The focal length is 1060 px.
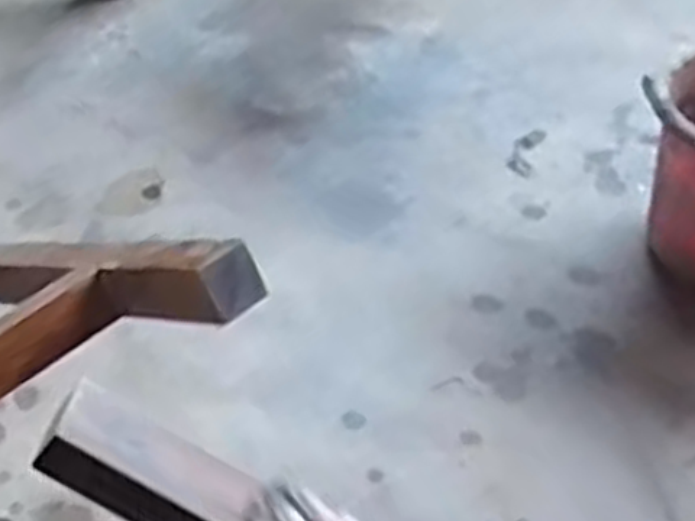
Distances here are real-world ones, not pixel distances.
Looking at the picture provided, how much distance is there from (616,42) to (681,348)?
52.3 cm

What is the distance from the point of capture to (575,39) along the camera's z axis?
56.00 inches

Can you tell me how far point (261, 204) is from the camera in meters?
1.142

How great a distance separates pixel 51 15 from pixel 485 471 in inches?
35.50

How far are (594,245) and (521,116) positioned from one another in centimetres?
24.6

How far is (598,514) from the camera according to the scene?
87.1 cm

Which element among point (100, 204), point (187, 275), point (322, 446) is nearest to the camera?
point (187, 275)

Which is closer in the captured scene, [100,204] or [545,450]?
[545,450]

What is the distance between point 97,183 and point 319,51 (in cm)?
39.0

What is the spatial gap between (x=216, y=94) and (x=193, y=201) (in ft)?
0.697

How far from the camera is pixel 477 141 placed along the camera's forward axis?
1.245m

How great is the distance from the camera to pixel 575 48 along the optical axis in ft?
4.627

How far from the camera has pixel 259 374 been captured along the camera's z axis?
0.965 meters

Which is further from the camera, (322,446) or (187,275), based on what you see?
(322,446)

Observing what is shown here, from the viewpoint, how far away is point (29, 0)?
146.0 cm

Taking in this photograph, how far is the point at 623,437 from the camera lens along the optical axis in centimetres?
95.4

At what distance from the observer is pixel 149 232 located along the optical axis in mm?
1104

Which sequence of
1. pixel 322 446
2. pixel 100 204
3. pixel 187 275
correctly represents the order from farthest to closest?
pixel 100 204
pixel 322 446
pixel 187 275

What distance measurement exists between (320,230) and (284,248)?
0.047m

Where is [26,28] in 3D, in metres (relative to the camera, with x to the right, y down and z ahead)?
(-0.435, -0.319, 1.405)

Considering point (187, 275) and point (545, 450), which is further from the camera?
point (545, 450)

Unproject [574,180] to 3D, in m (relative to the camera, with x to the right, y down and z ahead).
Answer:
(0.231, -0.085, 1.204)

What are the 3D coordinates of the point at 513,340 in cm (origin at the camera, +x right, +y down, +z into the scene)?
(14.4, 7.3, 102.2)
